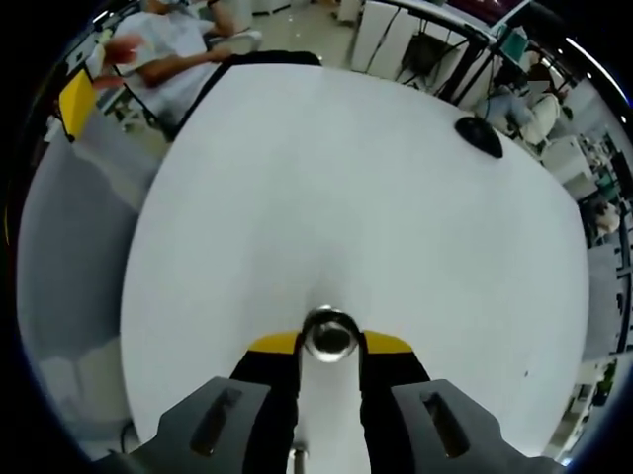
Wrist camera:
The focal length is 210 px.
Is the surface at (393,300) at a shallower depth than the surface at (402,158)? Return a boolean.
True
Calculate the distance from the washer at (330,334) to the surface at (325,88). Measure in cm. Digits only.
31.3
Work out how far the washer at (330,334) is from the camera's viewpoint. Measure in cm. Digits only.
11.2
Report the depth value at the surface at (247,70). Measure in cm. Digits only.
26.1
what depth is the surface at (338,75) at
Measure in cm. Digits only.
26.6
